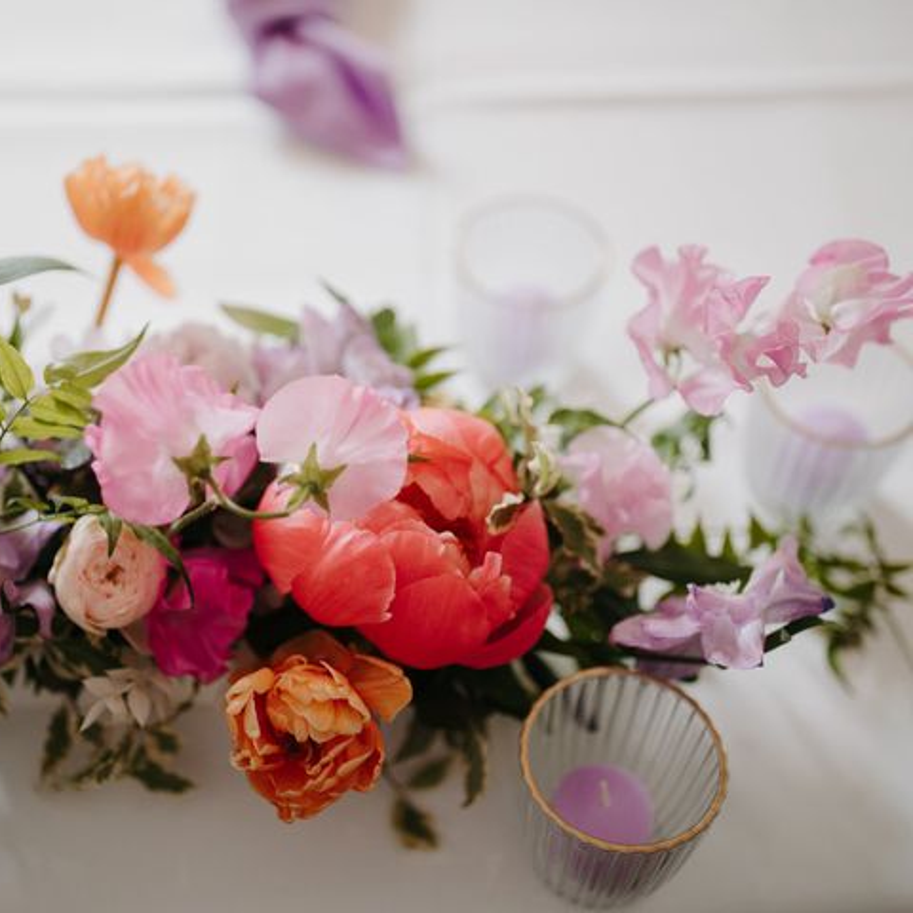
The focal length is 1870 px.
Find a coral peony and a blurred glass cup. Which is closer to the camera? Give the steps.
Coral peony: pixel (425, 554), depth: about 58.6 cm
Blurred glass cup: pixel (525, 286), depth: about 87.4 cm
Comparison: 58.6 < 87.4
Closer to the camera: coral peony
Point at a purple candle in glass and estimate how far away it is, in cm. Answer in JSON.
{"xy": [605, 803], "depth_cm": 69.4}
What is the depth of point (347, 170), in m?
0.927
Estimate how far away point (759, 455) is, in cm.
77.8
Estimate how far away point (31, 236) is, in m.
0.902
